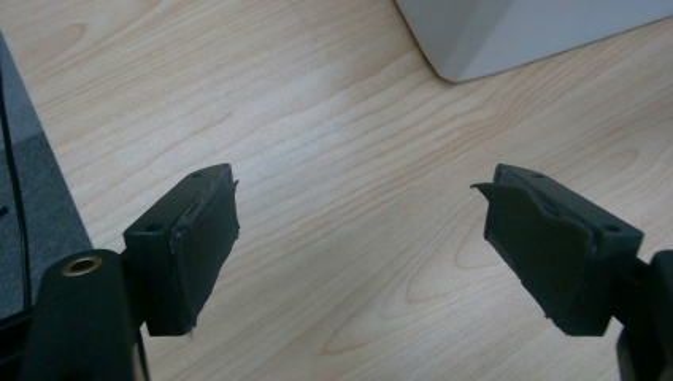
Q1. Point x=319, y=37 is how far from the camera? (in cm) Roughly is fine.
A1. 21

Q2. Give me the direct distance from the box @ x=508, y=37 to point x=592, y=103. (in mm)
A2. 83

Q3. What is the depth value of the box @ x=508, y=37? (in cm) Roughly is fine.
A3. 17

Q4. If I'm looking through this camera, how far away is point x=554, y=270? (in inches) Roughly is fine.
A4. 3

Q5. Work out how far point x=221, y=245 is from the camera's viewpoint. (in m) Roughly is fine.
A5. 0.09

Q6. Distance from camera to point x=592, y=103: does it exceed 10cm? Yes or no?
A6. yes

